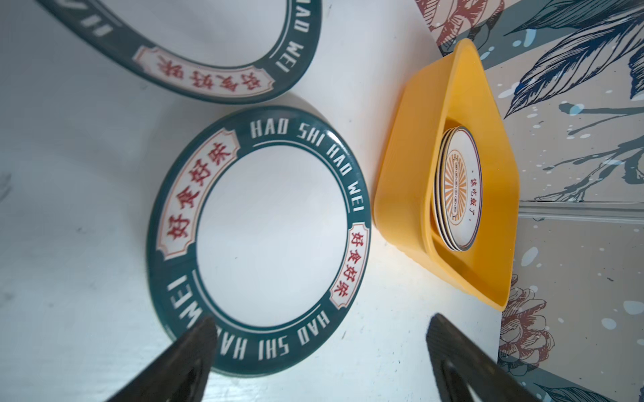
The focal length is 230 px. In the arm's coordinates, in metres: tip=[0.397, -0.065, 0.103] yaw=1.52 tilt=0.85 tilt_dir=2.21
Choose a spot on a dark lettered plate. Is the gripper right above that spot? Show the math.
Dark lettered plate: pixel (265, 236)
Spot straight below the gripper: (235, 275)
Offset right in the picture ≈ 0.023 m
Offset up in the picture ≈ 0.024 m
Picture right, in the arm's axes = (cos(yaw), sin(yaw)) = (cos(1.52), sin(1.52)) = (0.051, 0.999)
Picture up, in the arm's axes = (-sin(yaw), cos(yaw)) = (-0.999, 0.051)
Move = offset right × picture right + offset up × picture up = 0.023 × (0.051, 0.999) + 0.024 × (-0.999, 0.051) = (-0.023, 0.024) m
Target = tip + move = (0.397, -0.065) + (-0.023, 0.024) = (0.374, -0.041) m
Length of the move = √((-0.023)² + 0.024²) = 0.033 m
Lined up (within 0.02 m)? 0.033 ≥ 0.02, so no
